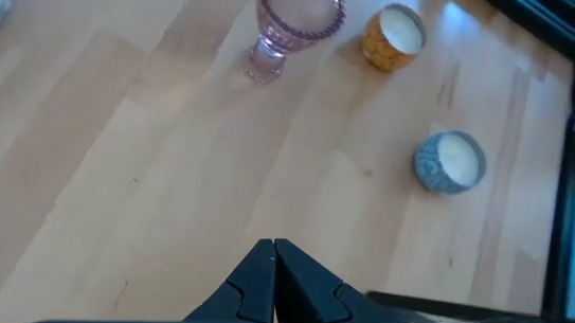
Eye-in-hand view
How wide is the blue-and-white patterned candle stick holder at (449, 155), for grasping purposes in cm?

7.0

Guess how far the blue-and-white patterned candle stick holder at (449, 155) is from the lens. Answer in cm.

32.5

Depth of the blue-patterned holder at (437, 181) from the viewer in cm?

32.7

